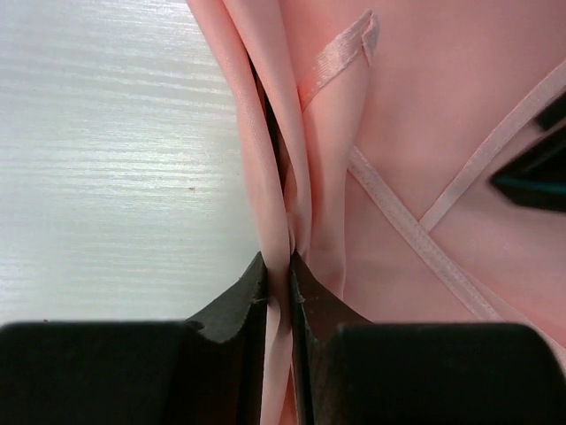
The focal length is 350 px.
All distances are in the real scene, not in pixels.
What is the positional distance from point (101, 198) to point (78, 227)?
17mm

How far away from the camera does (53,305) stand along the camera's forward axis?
0.158 meters

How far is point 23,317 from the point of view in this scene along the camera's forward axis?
0.160 meters

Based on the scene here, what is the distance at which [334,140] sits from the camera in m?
0.129

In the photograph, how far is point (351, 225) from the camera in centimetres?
14.7

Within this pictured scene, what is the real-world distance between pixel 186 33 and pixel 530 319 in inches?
7.69

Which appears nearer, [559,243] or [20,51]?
[20,51]

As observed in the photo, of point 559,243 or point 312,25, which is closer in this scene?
point 312,25

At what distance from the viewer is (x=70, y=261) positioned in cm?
15.1

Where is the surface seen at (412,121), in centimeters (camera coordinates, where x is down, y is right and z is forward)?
(-3.6, 5.1, 13.4)

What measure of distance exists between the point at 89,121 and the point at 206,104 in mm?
46

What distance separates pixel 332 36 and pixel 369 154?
4.6 cm

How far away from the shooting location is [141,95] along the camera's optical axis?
0.130 m

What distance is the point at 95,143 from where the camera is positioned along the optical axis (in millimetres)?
136

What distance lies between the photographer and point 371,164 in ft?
0.457

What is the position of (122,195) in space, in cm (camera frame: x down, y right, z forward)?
(-0.7, -6.6, 14.2)

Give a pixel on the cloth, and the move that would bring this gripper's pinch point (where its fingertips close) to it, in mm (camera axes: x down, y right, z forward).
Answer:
[292,133], offset (-50, 6, -24)
